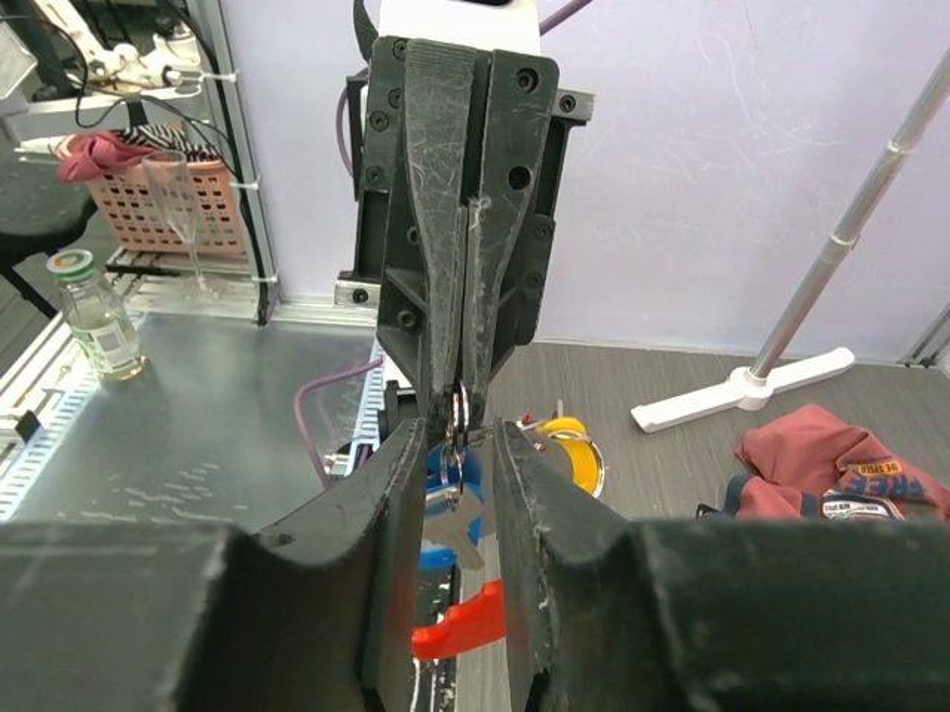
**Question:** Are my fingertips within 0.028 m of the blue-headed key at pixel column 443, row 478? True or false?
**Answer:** true

